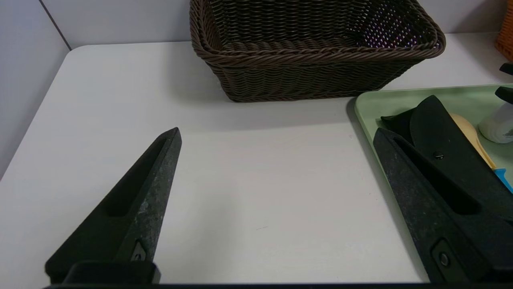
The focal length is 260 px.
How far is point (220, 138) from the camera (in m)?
0.328
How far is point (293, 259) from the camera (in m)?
0.245
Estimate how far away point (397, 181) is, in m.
0.100
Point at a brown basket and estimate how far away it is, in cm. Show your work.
Position in the image: (267, 57)
Edges: (194, 50), (443, 50)
Size in the image = 443 - 194 = 249 px
Real size ~ 27.6 cm
Distance from the camera = focal length * real size / size in the image = 260 * 27.6 / 249 = 28.8 cm
